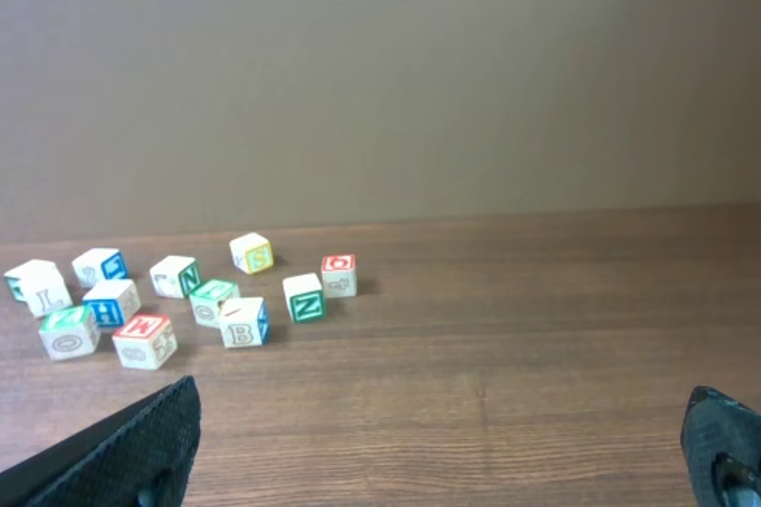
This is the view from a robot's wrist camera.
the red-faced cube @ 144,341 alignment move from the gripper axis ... 23cm to the left / 17cm down
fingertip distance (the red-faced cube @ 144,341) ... 37cm
